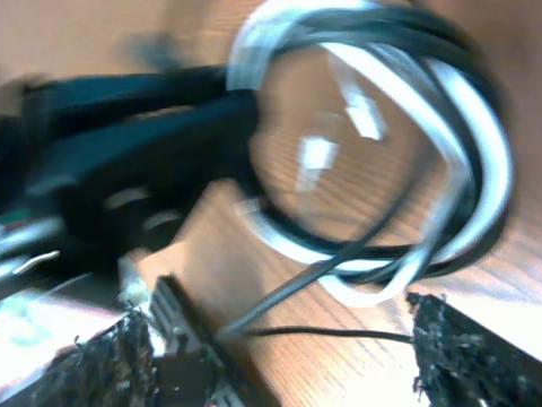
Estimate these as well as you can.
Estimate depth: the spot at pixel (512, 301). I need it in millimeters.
About 212 millimeters.

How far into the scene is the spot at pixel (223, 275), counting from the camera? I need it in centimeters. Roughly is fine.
About 46 centimeters.

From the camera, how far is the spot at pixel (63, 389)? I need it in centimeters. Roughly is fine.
About 6 centimeters.

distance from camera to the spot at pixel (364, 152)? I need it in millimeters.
About 316 millimeters.

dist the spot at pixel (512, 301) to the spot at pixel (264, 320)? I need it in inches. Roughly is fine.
About 9 inches.

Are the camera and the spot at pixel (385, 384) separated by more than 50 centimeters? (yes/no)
No.

